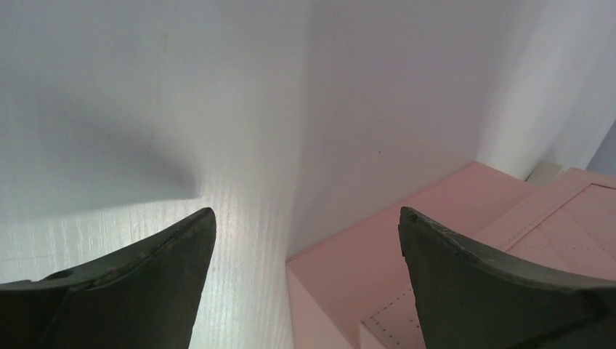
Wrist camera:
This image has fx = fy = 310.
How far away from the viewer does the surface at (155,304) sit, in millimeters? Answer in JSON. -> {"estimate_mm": 91}
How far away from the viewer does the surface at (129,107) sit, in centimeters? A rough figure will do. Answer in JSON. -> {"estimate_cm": 12}
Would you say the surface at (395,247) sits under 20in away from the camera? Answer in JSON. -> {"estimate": true}
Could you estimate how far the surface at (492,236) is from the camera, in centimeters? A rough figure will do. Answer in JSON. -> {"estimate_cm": 19}
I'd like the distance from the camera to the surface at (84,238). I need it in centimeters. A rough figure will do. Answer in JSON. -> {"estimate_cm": 13}
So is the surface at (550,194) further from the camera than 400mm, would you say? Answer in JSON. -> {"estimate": false}
